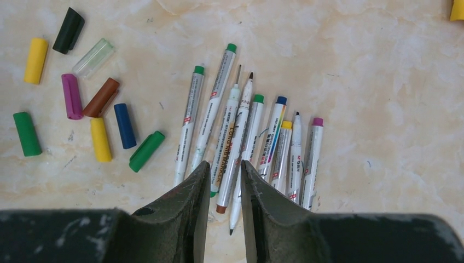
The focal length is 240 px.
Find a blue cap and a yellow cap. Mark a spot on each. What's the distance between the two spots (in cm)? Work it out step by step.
Blue cap: pixel (126, 131), depth: about 21.4 cm
Yellow cap: pixel (97, 124), depth: about 21.6 cm
Difference across the image: about 2.9 cm
Depth difference = 21.6 - 21.4 = 0.2 cm
Straight-line distance = sqrt(difference across the image^2 + depth difference^2) = sqrt(2.9^2 + 0.2^2) = 2.9 cm
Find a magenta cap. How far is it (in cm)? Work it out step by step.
Location: (73, 102)
Edges: (68, 73), (75, 119)
Span in pixels = sqrt((75 - 68)^2 + (119 - 73)^2) = 47 px
True span: about 4.3 cm
Depth = focal length * true span / span in pixels = 240 * 4.3 / 47 = 22.0 cm
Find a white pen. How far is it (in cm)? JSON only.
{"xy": [229, 54], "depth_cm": 22.1}
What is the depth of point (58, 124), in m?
0.223
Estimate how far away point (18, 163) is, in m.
0.222
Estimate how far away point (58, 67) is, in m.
0.224
